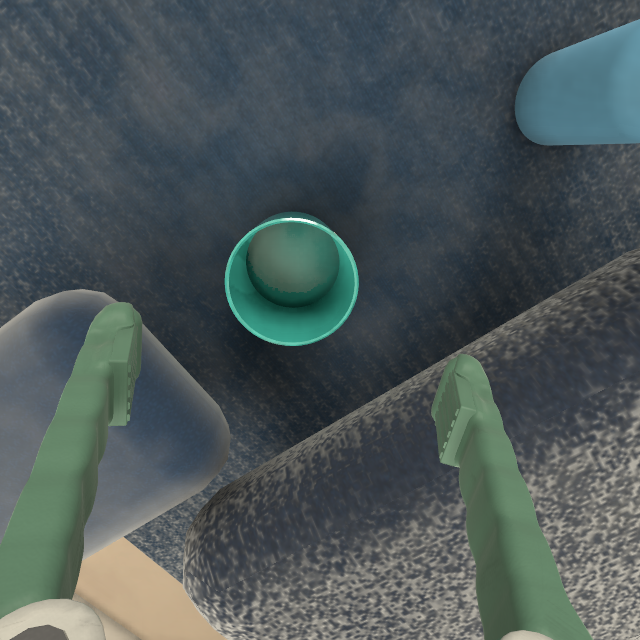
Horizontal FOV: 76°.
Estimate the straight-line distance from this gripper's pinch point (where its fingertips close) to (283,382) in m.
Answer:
0.23

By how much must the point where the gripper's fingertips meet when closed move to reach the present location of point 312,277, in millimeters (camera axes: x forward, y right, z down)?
(176, 4, -54)

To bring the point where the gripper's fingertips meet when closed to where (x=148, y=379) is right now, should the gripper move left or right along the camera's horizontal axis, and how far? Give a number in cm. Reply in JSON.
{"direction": "left", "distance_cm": 10.3}

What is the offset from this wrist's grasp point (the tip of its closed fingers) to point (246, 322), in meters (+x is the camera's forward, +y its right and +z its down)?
(0.124, -0.044, -0.016)

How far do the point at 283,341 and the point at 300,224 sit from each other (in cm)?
9.8

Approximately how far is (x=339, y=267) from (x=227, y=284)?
0.341ft

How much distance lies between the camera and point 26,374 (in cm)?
24.7

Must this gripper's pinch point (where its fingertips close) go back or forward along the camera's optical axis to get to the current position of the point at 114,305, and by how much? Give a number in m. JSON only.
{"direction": "back", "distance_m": 0.023}

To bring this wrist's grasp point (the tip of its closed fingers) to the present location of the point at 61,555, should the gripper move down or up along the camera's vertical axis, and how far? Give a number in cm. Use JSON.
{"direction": "down", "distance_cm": 2.3}

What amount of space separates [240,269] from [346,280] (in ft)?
0.27

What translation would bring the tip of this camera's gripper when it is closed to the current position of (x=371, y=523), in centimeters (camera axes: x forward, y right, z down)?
(8.2, 4.2, 10.9)

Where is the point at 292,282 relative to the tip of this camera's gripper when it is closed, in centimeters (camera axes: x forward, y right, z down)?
(17.6, -1.3, -5.0)

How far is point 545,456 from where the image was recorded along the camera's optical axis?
240 millimetres

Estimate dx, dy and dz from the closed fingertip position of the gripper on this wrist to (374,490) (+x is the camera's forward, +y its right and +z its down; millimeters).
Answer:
(84, 44, 89)

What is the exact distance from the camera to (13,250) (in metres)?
0.34

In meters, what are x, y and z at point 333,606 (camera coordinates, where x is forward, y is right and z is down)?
(0.278, 0.009, 0.193)

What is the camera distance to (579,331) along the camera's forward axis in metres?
0.24

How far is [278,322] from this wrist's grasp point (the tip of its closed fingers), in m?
0.16

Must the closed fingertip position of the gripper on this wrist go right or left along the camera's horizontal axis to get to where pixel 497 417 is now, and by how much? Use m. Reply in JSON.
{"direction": "right", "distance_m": 0.072}

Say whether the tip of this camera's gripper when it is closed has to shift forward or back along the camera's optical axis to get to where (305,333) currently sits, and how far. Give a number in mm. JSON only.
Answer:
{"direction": "forward", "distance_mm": 141}
